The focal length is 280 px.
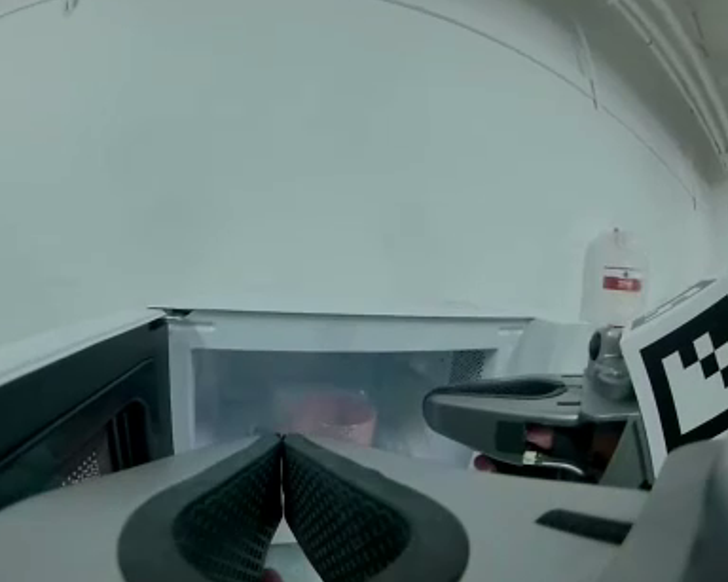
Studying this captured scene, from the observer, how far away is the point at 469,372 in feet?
1.003

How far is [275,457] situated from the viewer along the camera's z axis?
0.091 m

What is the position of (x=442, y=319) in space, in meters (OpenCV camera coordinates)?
(0.065, 0.023, 0.244)

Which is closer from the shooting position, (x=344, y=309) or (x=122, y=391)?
(x=122, y=391)

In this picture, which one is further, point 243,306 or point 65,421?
point 243,306

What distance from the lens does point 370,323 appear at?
0.219 m

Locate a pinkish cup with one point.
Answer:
(332, 419)

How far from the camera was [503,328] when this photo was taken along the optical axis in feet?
0.911

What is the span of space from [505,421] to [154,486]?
153 mm

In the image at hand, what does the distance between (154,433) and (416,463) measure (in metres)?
0.151

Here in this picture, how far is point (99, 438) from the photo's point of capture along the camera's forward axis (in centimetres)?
8.7

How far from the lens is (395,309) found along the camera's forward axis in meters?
0.230

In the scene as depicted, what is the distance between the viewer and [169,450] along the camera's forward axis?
0.151 m

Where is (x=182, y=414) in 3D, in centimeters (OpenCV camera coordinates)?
(-12.7, 9.3, 16.9)

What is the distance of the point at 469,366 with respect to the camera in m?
0.305

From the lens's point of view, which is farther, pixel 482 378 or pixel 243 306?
pixel 482 378

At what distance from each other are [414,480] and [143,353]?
0.450ft

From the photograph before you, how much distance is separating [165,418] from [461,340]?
24.1 cm
